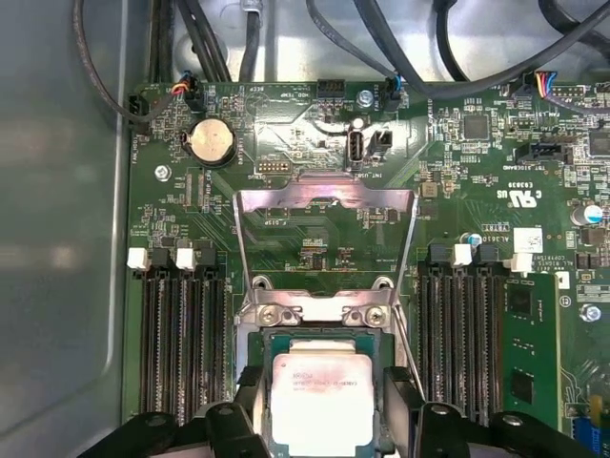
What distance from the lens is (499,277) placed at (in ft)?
0.532

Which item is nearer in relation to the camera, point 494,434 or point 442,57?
point 494,434

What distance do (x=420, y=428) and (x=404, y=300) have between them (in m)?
0.075

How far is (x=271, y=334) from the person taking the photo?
0.543 ft

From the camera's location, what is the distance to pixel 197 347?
0.169 metres

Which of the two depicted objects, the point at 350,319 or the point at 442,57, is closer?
the point at 350,319

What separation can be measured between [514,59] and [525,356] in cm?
14.5

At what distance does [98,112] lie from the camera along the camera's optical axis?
15.6 centimetres

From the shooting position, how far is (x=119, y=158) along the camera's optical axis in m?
0.172

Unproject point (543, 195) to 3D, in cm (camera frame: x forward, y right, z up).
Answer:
(17.2, 11.1, 1.8)

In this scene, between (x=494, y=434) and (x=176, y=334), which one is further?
(x=176, y=334)

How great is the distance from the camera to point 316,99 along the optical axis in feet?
0.584

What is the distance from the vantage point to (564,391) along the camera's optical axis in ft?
0.546

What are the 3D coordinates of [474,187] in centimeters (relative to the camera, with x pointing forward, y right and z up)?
(17.3, 7.9, 2.1)

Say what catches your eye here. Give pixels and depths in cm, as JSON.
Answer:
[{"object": "coin battery", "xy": [212, 141], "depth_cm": 17.2}, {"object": "cpu cover", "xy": [324, 196], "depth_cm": 17.1}]

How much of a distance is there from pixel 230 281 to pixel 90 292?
5.7 cm

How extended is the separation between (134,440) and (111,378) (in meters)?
0.085

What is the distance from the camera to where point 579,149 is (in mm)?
174
